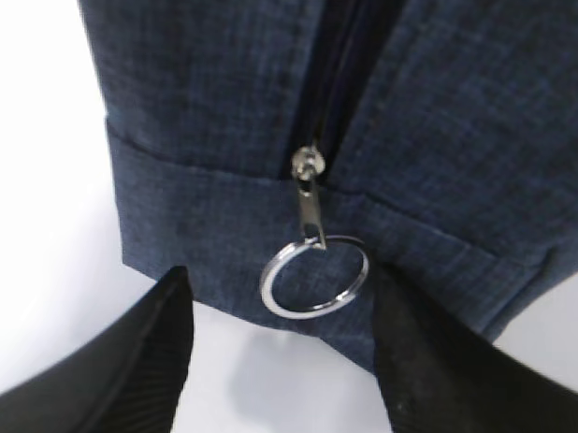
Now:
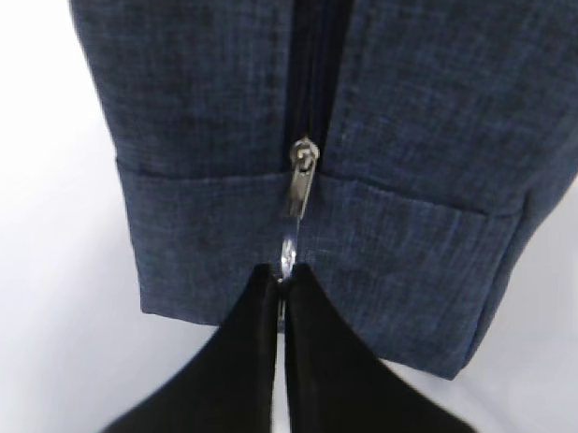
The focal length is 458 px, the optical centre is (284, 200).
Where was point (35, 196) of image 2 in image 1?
[74, 120]
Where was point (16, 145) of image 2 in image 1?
[58, 74]
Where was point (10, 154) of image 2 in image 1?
[53, 82]
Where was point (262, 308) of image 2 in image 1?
on the gripper
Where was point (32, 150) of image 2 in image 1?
[73, 79]
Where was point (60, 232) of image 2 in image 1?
[95, 152]
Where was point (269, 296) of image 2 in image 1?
on the gripper
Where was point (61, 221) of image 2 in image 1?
[96, 143]
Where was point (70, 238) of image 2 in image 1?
[104, 159]
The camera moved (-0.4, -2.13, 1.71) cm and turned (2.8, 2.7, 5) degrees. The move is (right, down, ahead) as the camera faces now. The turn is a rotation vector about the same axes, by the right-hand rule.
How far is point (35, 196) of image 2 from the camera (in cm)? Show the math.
Match in image 1: (74, 120)
Lens distortion: small
With the camera's turn undone = (74, 120) rotated by (-2.8, -2.7, -5) degrees = (43, 161)
Shift in y = 161 - 196 = -35 px
Pixels from centre = 161 - 200 = -39 px
Depth = (focal length * move down - pixels from centre * move ahead) / shift = (458 * (-2.13) - (-39) * 1.71) / (-35) = (-975.54 - (-66.69)) / (-35) = -908.85 / (-35) = 26.0 cm
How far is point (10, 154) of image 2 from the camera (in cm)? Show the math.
Match in image 1: (53, 82)
Lens distortion: small
With the camera's turn undone = (53, 82) rotated by (-2.8, -2.7, -5) degrees = (19, 125)
Shift in y = 125 - 154 = -29 px
Pixels from centre = 125 - 200 = -75 px
Depth = (focal length * move down - pixels from centre * move ahead) / shift = (458 * (-2.13) - (-75) * 1.71) / (-29) = (-975.54 - (-128.25)) / (-29) = -847.29 / (-29) = 29.2 cm
